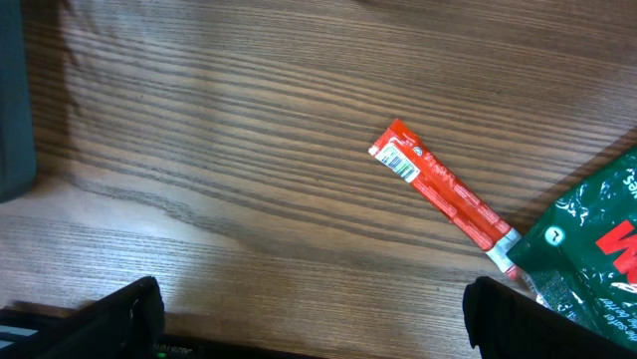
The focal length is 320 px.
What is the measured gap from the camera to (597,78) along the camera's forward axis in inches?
9.46

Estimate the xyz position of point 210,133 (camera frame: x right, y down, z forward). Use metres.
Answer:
(-0.084, -0.036, 0.249)

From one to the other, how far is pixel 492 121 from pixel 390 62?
9.0 cm

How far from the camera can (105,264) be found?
0.263 meters

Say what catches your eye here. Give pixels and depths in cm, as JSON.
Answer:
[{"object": "wooden tabletop", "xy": [220, 130], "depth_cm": 24.8}, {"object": "green pouch", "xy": [587, 248], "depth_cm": 24.5}, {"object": "red sachet", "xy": [444, 195], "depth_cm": 24.6}]

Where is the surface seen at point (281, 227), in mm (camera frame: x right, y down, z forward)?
(-30, 38, 257)

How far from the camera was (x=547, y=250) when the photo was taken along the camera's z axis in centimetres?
24.7

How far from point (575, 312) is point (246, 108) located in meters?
0.299

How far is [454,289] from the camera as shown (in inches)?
10.31

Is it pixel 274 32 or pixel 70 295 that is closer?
pixel 274 32

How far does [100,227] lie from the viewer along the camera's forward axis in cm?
25.9

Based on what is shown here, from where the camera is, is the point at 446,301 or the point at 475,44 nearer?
the point at 475,44

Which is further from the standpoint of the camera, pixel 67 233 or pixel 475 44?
pixel 67 233

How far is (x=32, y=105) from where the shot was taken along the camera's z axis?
24.7cm

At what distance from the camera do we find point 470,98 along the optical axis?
0.243 meters

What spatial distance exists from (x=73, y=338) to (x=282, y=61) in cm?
21.6

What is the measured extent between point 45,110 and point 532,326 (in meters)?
0.326

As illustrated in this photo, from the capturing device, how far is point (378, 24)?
0.780ft
